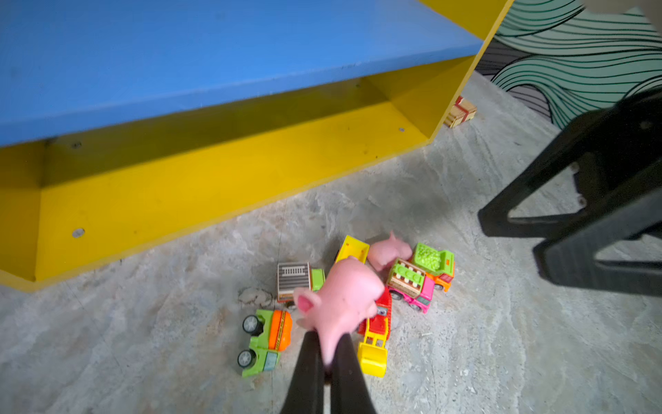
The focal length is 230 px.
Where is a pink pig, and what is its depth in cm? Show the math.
Pixel: (334, 308)
Edge pixels: (309, 330), (382, 283)
Size in the image = sqrt((382 - 309)^2 + (330 - 283)^2) = 87 px
Real size ≈ 3.8 cm
Distance from the camera = focal length * real size / size in the image = 230 * 3.8 / 87 = 10.0 cm
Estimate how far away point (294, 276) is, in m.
0.205
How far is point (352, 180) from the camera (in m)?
0.323
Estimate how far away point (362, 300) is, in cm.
9.9
